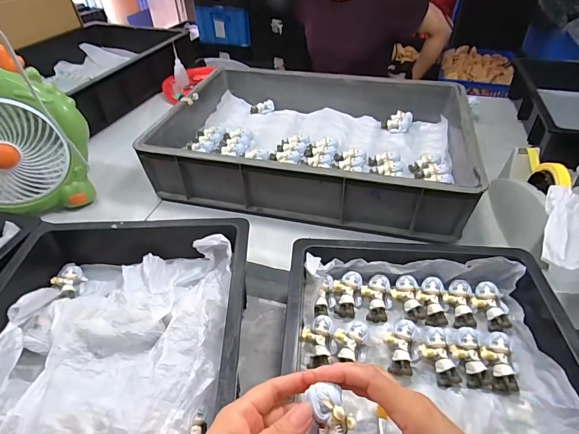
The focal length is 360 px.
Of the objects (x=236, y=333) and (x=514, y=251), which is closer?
(x=236, y=333)

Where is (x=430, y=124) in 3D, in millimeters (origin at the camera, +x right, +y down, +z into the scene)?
(324, -214, 826)

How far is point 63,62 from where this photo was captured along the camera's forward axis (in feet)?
3.93

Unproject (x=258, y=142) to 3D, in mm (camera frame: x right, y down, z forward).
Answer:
(-69, -169, 814)

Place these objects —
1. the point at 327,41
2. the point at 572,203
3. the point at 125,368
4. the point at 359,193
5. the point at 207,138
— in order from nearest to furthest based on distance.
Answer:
the point at 125,368 → the point at 572,203 → the point at 359,193 → the point at 207,138 → the point at 327,41

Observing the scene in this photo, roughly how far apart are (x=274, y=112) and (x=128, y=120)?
0.40 m

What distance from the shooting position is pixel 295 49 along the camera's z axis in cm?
223.9

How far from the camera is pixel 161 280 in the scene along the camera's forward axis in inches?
19.90

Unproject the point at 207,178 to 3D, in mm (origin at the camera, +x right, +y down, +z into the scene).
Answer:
(-148, -70, 647)

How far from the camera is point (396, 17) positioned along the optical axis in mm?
1092

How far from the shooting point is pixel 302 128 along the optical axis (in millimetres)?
836

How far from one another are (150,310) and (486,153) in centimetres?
75.5

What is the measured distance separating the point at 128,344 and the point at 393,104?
0.73m

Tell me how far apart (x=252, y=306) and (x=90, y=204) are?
41.0 cm

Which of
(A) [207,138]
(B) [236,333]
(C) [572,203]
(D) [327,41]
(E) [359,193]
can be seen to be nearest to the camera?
(B) [236,333]

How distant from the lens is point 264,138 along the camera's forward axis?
2.700ft

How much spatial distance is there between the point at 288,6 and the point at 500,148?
69.97 inches

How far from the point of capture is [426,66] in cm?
119.0

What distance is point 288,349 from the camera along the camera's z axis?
0.36 meters

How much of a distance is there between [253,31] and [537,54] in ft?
5.35

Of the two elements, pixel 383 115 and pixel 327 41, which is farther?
pixel 327 41

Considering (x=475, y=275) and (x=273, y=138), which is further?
(x=273, y=138)

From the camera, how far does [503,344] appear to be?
1.332 feet
